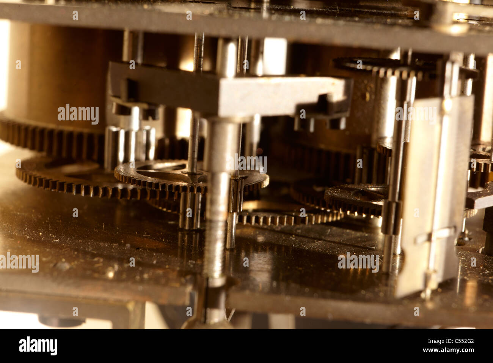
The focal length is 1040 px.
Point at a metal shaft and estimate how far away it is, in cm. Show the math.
Position in the image: (219, 168)
Opposite edges: (211, 277), (227, 40)
Apparent size = √((227 − 211)² + (277 − 40)²) = 238 px
Actual size ≈ 3.4 cm
Distance from the camera = focal length × actual size / apparent size = 1040 × 3.4 / 238 = 14.9 cm
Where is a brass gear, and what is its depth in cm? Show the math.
Position in the image: (178, 176)
Opposite edges: (114, 173), (268, 182)
Apparent size = √((268 − 114)² + (182 − 173)²) = 154 px
Actual size ≈ 2.7 cm
Distance from the camera = focal length × actual size / apparent size = 1040 × 2.7 / 154 = 18.2 cm
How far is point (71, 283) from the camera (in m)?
0.159
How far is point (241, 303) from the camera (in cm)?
15.8
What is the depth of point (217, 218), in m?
0.151
